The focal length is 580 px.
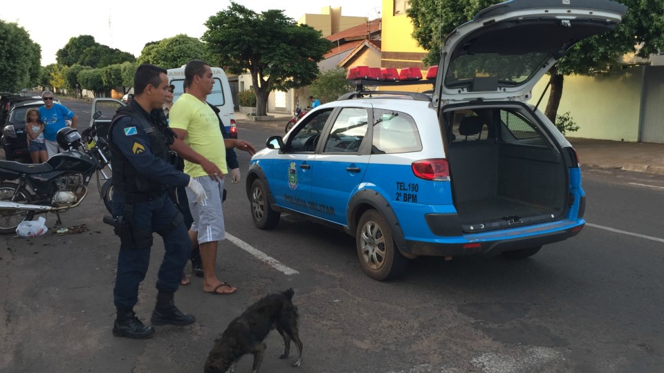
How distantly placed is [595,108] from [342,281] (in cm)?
1590

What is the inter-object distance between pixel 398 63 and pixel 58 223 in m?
22.5

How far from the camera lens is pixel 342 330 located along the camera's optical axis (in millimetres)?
4188

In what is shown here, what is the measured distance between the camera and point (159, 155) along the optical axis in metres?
4.05

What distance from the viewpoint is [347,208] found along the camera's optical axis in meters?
5.39

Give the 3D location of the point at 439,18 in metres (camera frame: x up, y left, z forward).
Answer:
(4.71, -3.01, 16.17)

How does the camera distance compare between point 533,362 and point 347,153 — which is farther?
point 347,153

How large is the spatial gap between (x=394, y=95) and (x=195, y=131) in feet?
6.42

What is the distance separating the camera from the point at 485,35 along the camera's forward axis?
459 cm

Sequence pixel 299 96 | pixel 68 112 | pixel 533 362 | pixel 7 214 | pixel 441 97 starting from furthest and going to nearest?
pixel 299 96 → pixel 68 112 → pixel 7 214 → pixel 441 97 → pixel 533 362

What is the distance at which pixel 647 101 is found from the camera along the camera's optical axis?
16641 millimetres

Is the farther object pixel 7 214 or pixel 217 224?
pixel 7 214

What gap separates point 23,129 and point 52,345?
10.5 meters

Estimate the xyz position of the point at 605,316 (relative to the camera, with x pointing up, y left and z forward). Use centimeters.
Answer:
(-99, -207, 437)

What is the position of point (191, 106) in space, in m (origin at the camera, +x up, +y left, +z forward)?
(0.66, 1.16, 4.77)

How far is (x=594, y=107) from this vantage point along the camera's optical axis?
725 inches

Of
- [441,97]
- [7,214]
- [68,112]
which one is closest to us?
[441,97]

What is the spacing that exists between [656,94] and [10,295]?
16.9 meters

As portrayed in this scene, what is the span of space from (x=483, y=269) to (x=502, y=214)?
571 millimetres

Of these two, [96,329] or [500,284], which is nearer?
[96,329]

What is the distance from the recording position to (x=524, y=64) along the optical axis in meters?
5.34

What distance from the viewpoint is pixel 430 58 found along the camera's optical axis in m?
17.7

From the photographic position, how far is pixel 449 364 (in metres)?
3.65
